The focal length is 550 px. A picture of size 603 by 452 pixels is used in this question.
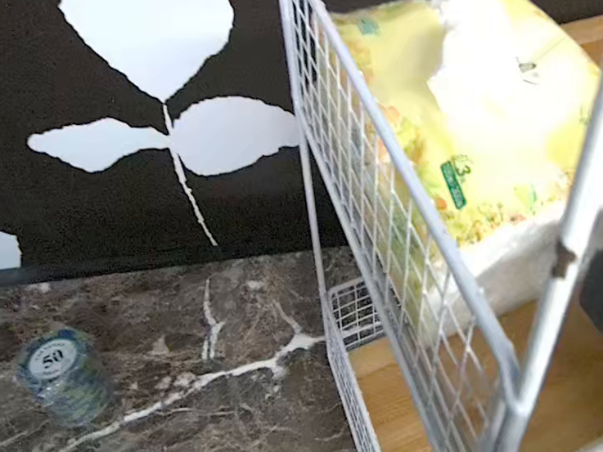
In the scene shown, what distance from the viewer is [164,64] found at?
42.8cm

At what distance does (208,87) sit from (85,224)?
0.566 feet

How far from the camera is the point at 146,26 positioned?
40.7 cm

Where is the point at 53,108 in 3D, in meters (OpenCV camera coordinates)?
(-0.165, -0.082, 0.459)

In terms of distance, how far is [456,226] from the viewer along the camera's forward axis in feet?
0.518

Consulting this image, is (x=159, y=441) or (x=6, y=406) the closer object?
(x=159, y=441)

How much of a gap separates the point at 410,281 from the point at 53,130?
1.210 feet

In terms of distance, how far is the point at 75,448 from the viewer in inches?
17.77

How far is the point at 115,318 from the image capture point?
51.1 centimetres

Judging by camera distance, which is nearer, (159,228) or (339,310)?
(339,310)

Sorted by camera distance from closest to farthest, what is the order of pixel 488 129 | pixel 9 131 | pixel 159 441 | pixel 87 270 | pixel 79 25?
pixel 488 129
pixel 79 25
pixel 159 441
pixel 9 131
pixel 87 270

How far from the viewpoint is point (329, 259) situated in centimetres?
51.8

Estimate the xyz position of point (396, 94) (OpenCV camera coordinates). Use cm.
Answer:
(3.2, -4.2, 18.5)

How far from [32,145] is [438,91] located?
15.07 inches

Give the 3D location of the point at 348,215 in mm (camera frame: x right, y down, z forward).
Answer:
(21, -5, 234)

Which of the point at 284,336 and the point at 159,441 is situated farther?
the point at 284,336

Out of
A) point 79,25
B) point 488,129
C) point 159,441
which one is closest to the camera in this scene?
point 488,129

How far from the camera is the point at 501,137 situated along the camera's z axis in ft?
0.549

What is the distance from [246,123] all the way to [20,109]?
14.7cm

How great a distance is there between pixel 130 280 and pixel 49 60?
0.180 m

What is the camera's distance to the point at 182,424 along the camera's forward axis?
448mm

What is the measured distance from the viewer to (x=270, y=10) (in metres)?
0.394

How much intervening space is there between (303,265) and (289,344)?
0.238 ft
